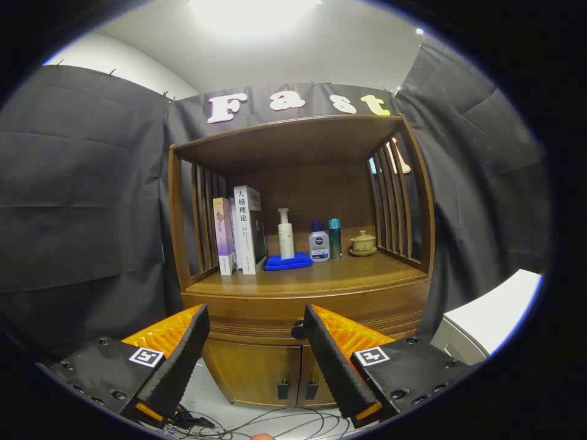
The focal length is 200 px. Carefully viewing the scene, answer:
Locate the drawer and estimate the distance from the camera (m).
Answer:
(255, 321), 0.350 m

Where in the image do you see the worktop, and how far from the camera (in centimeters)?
(329, 276), 44.7 centimeters

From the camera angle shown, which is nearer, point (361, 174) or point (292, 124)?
point (292, 124)

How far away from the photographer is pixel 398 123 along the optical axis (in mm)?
380

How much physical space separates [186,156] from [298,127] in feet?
0.98

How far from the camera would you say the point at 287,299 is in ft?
1.14

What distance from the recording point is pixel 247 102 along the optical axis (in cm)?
114.4

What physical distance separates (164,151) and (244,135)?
89.3 centimetres

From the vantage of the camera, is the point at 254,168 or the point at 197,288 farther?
the point at 254,168

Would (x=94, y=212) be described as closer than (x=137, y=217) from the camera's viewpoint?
Yes

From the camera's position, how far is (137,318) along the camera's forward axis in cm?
55.7

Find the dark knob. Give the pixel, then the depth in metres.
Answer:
(298, 331), 0.312 metres

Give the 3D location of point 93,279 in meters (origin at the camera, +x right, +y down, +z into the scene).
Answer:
(-0.758, 0.262, 0.441)

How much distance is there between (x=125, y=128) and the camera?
70.3cm

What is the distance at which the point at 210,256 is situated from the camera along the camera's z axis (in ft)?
1.73

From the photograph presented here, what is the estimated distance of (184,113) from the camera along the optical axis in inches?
42.40

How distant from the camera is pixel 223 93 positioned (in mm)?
1157

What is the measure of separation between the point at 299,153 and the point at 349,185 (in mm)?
249

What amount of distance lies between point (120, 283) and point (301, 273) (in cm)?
74.0

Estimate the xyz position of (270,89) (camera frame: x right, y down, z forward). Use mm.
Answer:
(-114, -1107, 1172)
